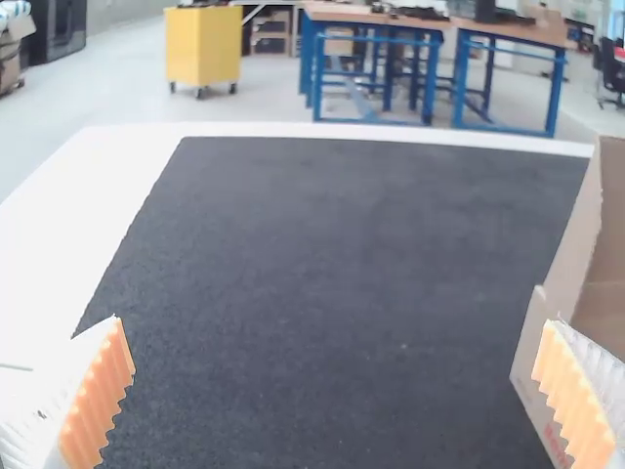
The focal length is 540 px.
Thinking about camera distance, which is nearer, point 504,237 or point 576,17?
point 504,237

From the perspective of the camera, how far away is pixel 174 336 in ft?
1.432

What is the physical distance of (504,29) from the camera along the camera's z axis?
2.813 metres

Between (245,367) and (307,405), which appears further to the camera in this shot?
(245,367)

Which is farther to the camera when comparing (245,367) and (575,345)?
(245,367)

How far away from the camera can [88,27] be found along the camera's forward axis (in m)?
7.018

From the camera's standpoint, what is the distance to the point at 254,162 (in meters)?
0.839

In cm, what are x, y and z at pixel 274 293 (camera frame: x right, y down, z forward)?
(-5.9, 4.7, 50.9)

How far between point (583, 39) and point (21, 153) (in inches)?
269.00

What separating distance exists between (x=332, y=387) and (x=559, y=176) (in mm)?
694

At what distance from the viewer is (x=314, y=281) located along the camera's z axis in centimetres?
53.3

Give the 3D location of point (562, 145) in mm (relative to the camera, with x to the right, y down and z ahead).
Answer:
(518, -228, 1123)

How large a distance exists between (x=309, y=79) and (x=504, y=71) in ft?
11.600

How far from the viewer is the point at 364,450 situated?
1.115 feet

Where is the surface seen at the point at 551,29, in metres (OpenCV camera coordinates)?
(1.373, -1.372, 2.937)

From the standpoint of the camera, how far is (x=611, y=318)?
0.401 m

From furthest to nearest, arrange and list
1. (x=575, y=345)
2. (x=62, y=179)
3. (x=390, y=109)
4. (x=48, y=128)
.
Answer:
(x=390, y=109) → (x=48, y=128) → (x=62, y=179) → (x=575, y=345)

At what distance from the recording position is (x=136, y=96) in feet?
14.734

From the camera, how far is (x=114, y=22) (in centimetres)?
735.4

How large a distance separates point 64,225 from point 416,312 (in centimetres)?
44.6

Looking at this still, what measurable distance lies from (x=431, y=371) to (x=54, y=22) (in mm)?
7296

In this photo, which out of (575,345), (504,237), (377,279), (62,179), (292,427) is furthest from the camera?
(62,179)

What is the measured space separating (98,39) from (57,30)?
1983mm
